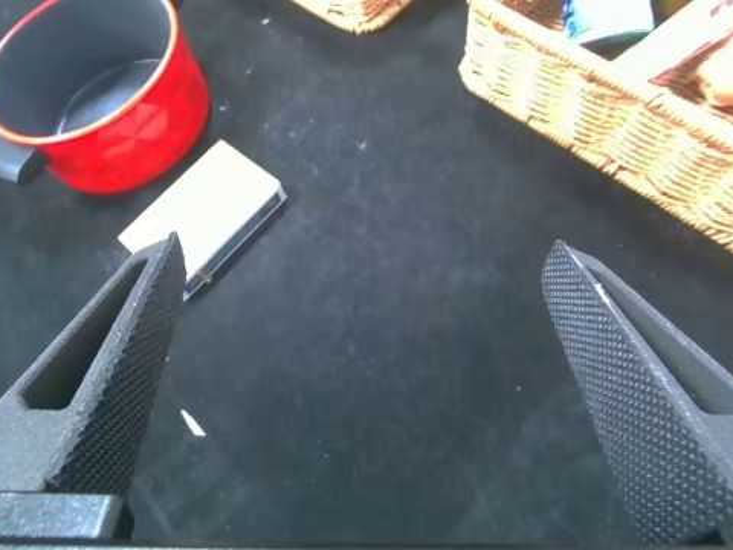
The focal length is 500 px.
point column 432, row 228 depth estimate - 0.304 meters
point column 668, row 223 depth estimate - 0.288 meters
point column 458, row 34 depth estimate - 0.365 meters
point column 292, row 249 depth estimate - 0.311 meters
point column 643, row 222 depth estimate - 0.290 meters
point column 17, row 275 depth estimate - 0.329 meters
